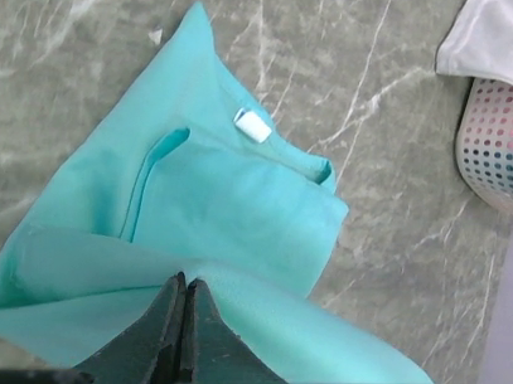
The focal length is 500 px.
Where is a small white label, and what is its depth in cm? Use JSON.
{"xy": [248, 121], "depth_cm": 35.2}
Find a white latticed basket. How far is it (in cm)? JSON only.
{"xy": [497, 127], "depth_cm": 49.8}
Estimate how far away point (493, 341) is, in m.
0.709
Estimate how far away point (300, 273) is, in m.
0.409
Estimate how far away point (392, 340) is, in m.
0.541
